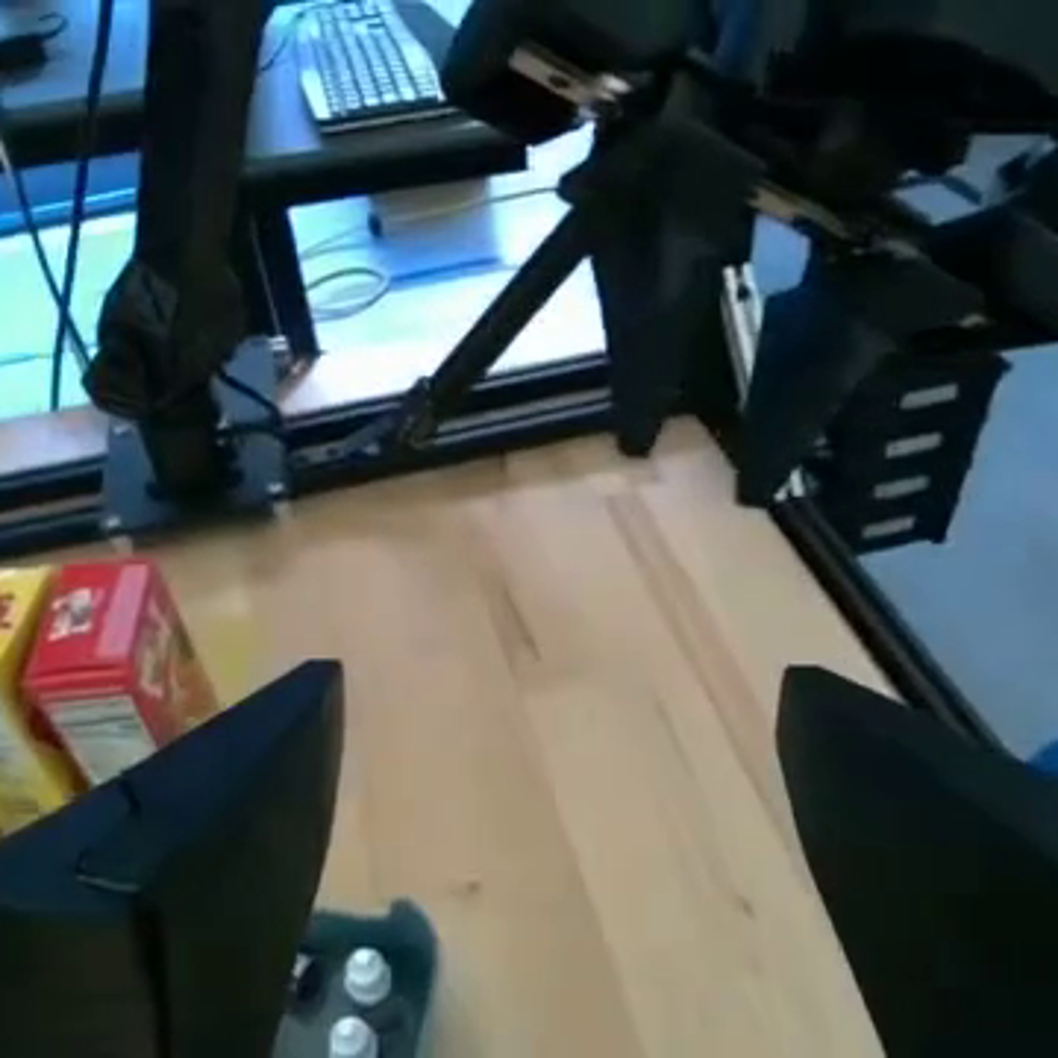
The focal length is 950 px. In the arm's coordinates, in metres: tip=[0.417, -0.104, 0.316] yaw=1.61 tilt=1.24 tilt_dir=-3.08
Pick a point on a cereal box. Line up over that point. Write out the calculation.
Cereal box: at (119, 689)
Spot straight below the gripper: below the picture
Offset right in the picture ≈ -0.172 m
Offset up in the picture ≈ 0.192 m
Picture right, in the arm's axes = (cos(yaw), sin(yaw)) = (cos(1.61), sin(1.61)) = (-0.039, 0.999)
Picture up, in the arm's axes = (-sin(yaw), cos(yaw)) = (-0.999, -0.039)
Move = offset right × picture right + offset up × picture up = -0.172 × (-0.039, 0.999) + 0.192 × (-0.999, -0.039) = (-0.185, -0.179) m
Goal = tip + move = (0.417, -0.104) + (-0.185, -0.179) = (0.232, -0.283) m
Length of the move = √((-0.185)² + (-0.179)²) = 0.257 m
Lined up before moving (within 0.02 m)? 0.257 ≥ 0.02, so no
